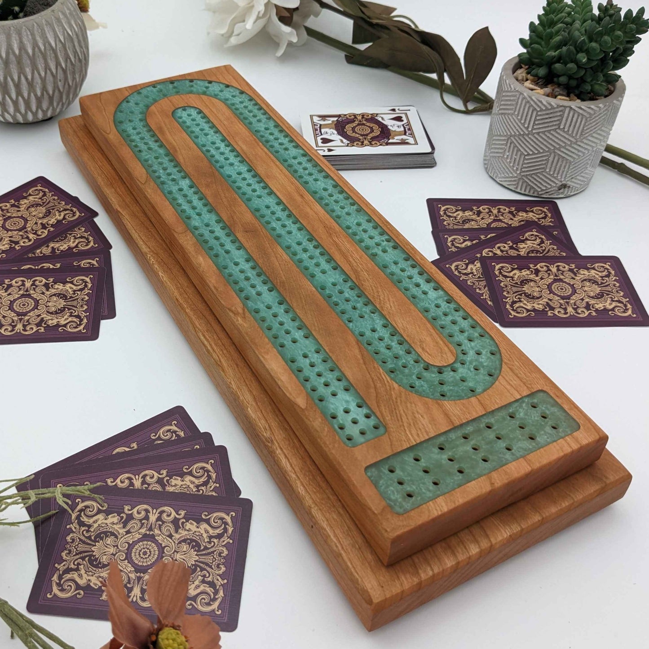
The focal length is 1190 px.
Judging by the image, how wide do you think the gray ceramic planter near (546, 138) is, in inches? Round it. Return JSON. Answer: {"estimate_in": 3}
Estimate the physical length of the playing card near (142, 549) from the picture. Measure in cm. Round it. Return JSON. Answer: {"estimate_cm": 9}
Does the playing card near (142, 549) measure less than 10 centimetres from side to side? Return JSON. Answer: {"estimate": true}
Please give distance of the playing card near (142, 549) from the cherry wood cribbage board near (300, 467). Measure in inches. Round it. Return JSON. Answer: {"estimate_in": 3}
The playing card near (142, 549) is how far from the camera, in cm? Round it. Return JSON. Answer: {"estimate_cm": 52}
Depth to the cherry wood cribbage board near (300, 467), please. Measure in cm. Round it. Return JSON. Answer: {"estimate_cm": 54}
